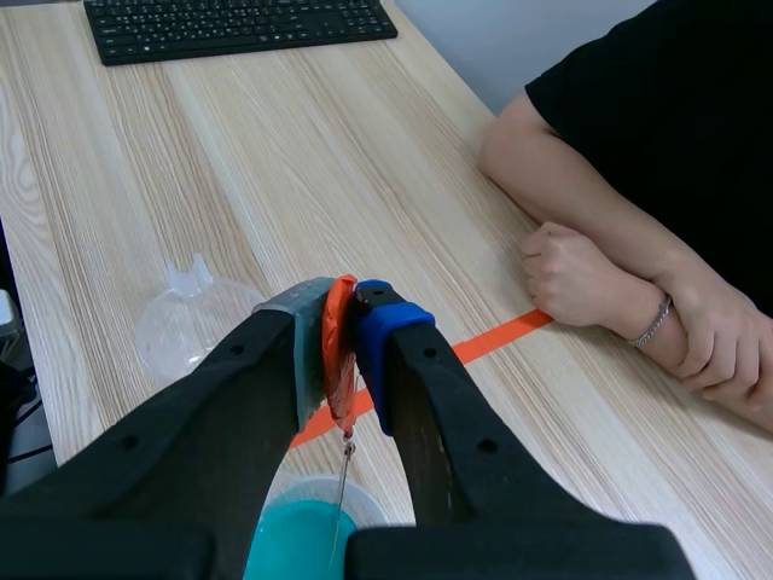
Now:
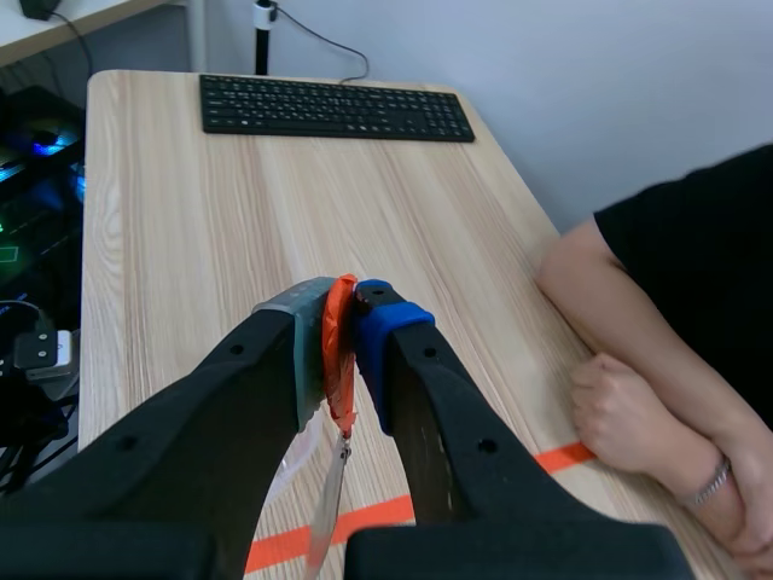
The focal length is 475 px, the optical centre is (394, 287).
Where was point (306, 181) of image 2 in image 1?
[226, 102]
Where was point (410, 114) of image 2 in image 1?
[325, 15]
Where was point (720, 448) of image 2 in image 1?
[662, 288]
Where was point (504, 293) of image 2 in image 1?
[447, 183]
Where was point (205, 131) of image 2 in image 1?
[105, 63]
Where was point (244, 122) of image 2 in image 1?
[146, 48]
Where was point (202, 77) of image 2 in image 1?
[87, 5]
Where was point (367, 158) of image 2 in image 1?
[287, 69]
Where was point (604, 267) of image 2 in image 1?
[540, 138]
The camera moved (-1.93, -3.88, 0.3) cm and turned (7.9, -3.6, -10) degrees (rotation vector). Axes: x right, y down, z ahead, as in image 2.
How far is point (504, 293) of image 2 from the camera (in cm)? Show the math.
Same point in image 1: (447, 183)
Lens distortion: small
Without the rotation = (447, 183) rotated by (-7.9, 3.6, 10) degrees = (488, 262)
Disparity in y = 262 - 293 = -31 px
Pixels from centre = 262 - 287 = -25 px
Depth = (focal length · move down - pixels from centre · move ahead) / disparity = (475 · (-3.88) - (-25) · 0.3) / (-31) = (-1843 - (-7.5)) / (-31) = -1835.5 / (-31) = 59.2 cm
